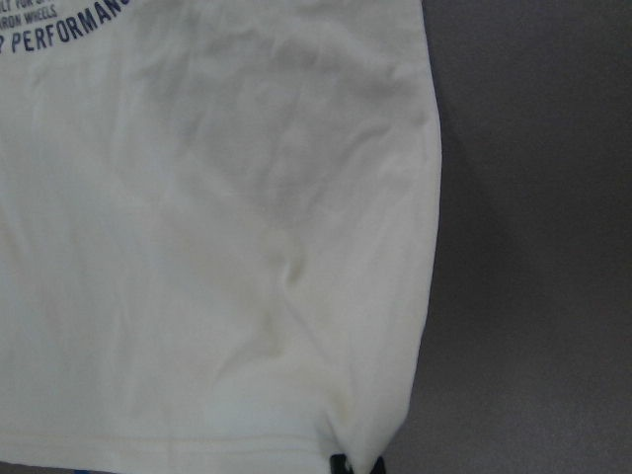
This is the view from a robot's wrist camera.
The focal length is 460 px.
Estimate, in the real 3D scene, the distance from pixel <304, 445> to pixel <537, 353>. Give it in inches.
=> around 4.5in
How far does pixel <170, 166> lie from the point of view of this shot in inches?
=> around 8.9in
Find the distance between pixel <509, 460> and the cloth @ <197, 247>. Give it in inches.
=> around 7.1in
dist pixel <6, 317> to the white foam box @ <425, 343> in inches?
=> white foam box not visible
